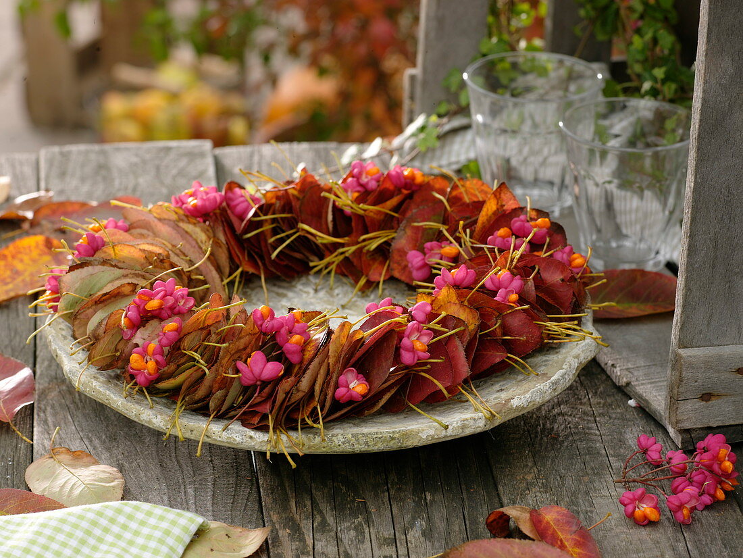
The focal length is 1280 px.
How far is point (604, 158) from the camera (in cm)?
88.3
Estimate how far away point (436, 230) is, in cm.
83.5
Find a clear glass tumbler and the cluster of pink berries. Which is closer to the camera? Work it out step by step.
Clear glass tumbler: at (629, 178), depth ≈ 89.4 cm
Cluster of pink berries: at (683, 478), depth ≈ 72.6 cm
Compare the depths: 72.6 < 89.4
Closer: cluster of pink berries
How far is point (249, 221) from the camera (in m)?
0.856
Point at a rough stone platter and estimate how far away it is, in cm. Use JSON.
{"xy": [346, 430], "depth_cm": 70.5}
